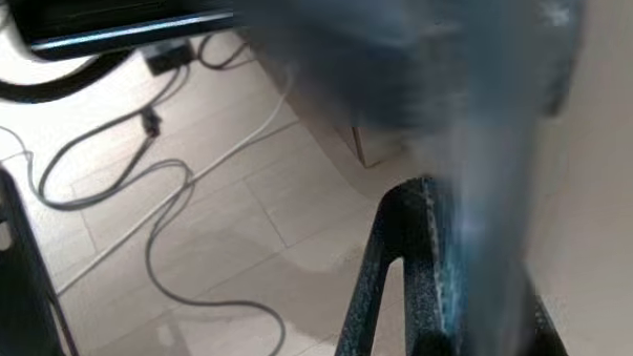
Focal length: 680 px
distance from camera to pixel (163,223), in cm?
It's 129.7 centimetres away.
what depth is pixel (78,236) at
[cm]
131.9 centimetres.
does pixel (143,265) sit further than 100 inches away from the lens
Nope
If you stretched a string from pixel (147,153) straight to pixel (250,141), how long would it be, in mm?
They're about 217 millimetres apart.
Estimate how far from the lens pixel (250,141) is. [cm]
137.7 centimetres from the camera.
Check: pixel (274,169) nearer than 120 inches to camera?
Yep
